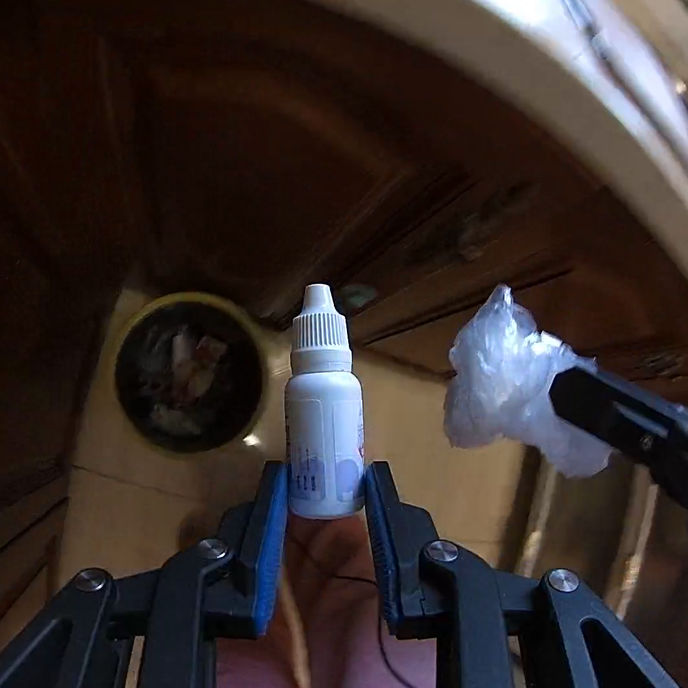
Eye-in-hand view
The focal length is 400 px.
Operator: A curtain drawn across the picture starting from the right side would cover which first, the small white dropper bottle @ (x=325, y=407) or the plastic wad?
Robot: the plastic wad
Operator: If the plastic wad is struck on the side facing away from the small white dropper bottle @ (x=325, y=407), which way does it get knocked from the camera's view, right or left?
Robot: left
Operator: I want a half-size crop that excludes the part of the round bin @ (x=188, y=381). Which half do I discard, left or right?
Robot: left
